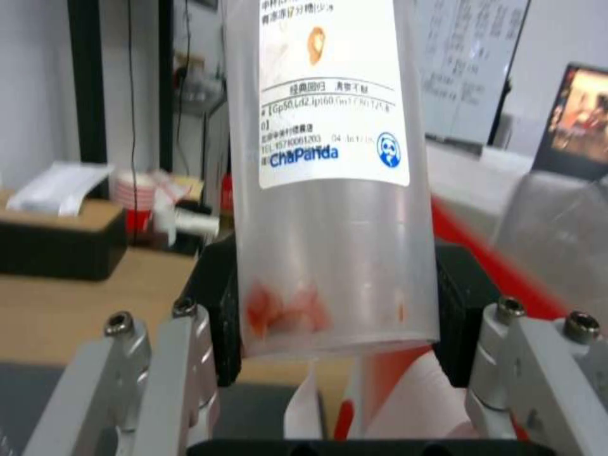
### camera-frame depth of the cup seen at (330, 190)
I'd say 8.8 cm.

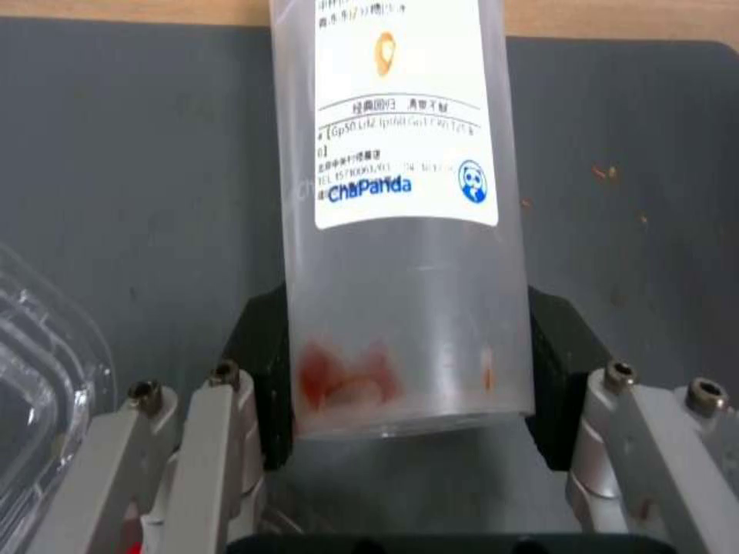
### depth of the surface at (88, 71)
I'd say 15.6 cm.

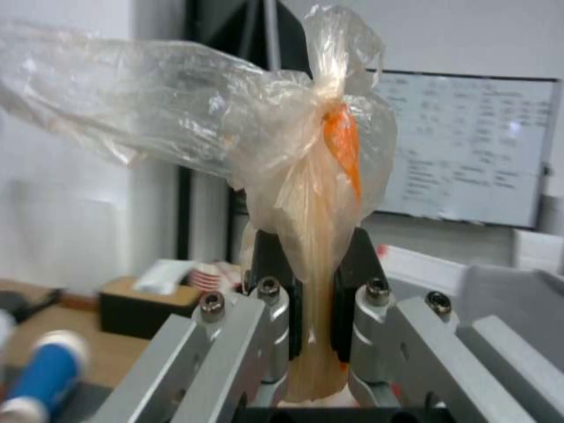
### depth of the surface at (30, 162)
I'd say 78.8 cm.

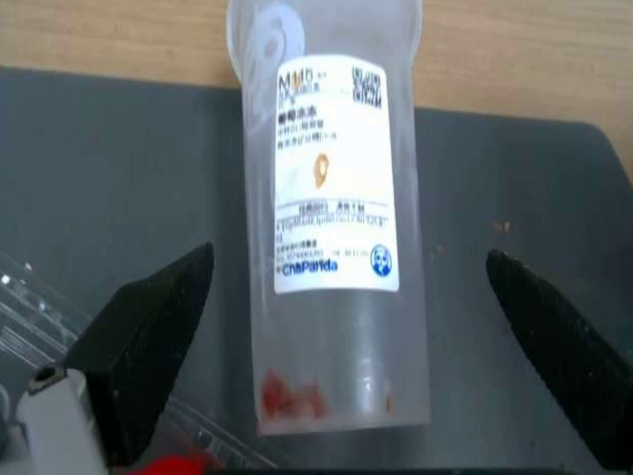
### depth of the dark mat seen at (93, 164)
I'd say 17.1 cm.

